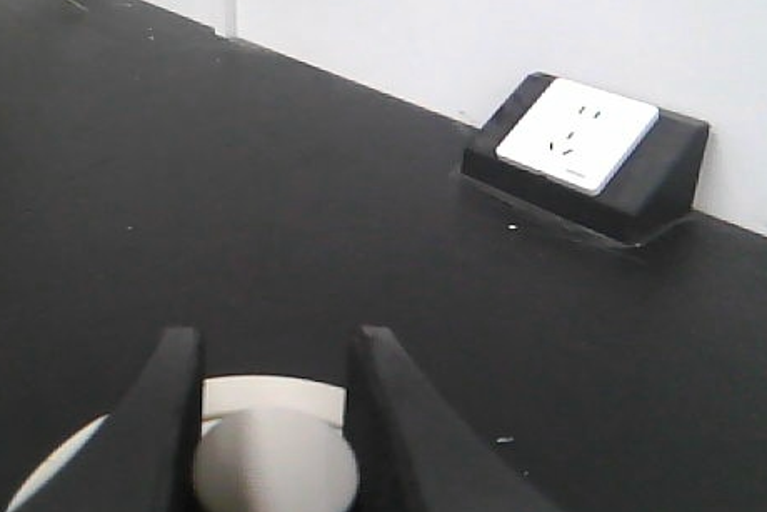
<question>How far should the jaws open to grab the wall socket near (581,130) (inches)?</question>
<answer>3.5in.</answer>
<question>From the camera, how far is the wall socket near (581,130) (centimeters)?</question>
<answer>63.1cm.</answer>
